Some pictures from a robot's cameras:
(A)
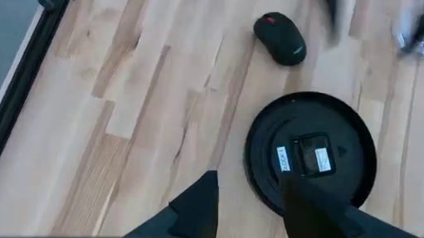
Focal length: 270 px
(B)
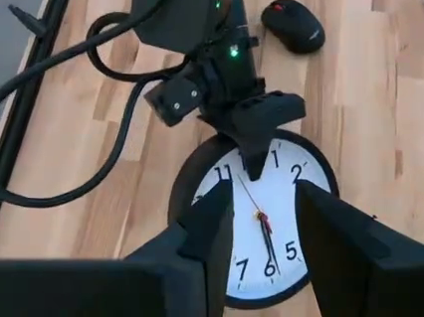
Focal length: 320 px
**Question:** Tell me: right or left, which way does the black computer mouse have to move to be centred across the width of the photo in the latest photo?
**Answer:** Left.

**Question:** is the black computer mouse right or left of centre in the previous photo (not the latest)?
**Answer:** Right.

